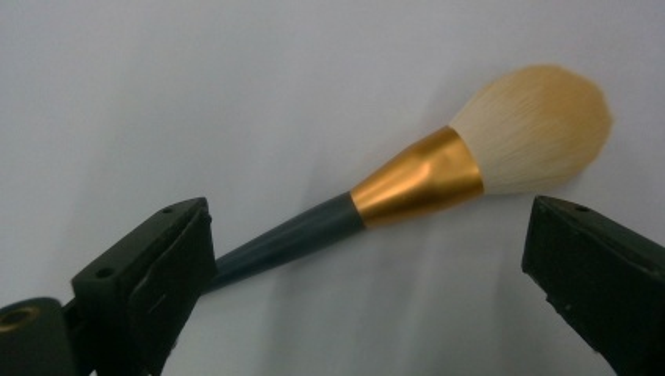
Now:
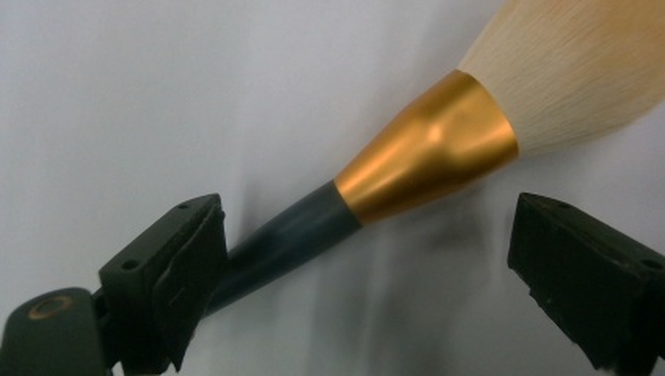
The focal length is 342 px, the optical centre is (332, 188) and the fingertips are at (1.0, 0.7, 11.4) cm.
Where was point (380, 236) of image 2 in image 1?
[378, 239]
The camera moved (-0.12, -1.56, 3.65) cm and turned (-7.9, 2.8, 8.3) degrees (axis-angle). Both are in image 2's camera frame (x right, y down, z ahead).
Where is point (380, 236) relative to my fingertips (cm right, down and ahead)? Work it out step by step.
Match in image 1: (378, 239)
Lens distortion: small
Corrected for the turn = (378, 239) rotated by (7.9, -2.8, -8.3) degrees = (364, 186)
Disparity in y = 186 − 236 = -50 px
Pixels from centre = 186 − 188 = -2 px
Depth = (focal length × move down − pixels from centre × move ahead) / disparity = (342 × (-1.56) − (-2) × 3.65) / (-50) = (-533.52 − (-7.3)) / (-50) = -526.22 / (-50) = 10.5 cm
Right of the camera = (x − centre x) × depth / focal length = (380 − 332) × 10.5 / 342 = 1.5 cm
Down from the camera = (y − centre y) × depth / focal length = (236 − 188) × 10.5 / 342 = 1.5 cm
Offset = (right, down, depth) − fingertips = (1.5, 1.5, 10.5) − (1.0, 0.7, 11.4) = (0.5, 0.8, -0.9) cm
Would the fingertips close on that exact spot? yes
